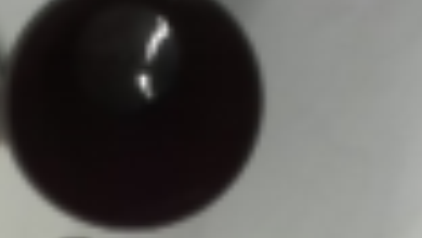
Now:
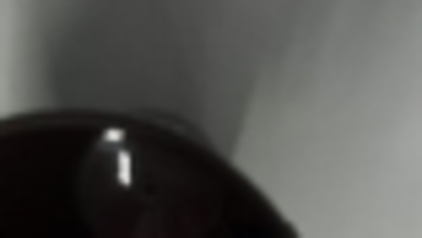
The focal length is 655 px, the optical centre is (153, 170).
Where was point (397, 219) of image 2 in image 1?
[274, 120]
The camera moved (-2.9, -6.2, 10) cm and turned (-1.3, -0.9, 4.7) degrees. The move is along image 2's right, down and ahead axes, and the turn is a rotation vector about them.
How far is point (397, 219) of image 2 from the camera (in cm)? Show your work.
Same point in image 1: (274, 120)
Lens distortion: small
With the camera's turn undone = (274, 120) rotated by (1.3, 0.9, -4.7) degrees = (280, 95)
Shift in y = 95 − 219 = -124 px
Pixels from centre = 95 − 170 = -75 px
Depth = (focal length × move down − pixels from centre × move ahead) / shift = (655 × (-6.2) − (-75) × 10) / (-124) = (-4061 − (-750)) / (-124) = -3311 / (-124) = 26.7 cm
